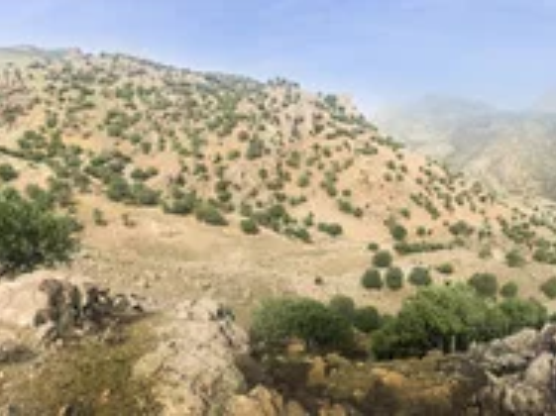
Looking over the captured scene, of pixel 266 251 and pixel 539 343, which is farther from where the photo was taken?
pixel 266 251

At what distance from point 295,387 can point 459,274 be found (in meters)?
37.7

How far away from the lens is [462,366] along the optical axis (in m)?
25.2

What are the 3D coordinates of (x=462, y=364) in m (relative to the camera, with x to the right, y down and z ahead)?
(5.76, 4.85, 25.66)

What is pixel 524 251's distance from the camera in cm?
7338

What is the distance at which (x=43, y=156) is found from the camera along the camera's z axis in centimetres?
8342

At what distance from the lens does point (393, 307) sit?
49389mm

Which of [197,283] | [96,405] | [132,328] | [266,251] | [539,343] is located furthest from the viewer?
[266,251]

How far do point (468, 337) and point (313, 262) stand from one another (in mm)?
21234

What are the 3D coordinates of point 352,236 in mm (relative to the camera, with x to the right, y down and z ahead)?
(6926, 2558, 76260)

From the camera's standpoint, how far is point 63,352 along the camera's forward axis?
16.3 meters

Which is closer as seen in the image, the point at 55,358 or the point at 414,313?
the point at 55,358

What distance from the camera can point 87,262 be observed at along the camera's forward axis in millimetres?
47628

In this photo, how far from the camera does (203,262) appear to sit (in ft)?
183

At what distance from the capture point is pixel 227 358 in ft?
54.3

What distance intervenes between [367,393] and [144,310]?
6344 millimetres

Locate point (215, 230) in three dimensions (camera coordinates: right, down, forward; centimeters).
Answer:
(-447, 169, 6506)

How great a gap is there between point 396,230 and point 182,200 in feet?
65.3

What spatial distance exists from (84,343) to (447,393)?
31.6 ft

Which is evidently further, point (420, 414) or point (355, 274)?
point (355, 274)

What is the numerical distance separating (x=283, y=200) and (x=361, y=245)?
50.3 ft

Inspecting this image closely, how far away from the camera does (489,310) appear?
134 feet

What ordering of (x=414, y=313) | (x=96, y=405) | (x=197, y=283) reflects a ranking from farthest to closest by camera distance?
(x=197, y=283) > (x=414, y=313) > (x=96, y=405)
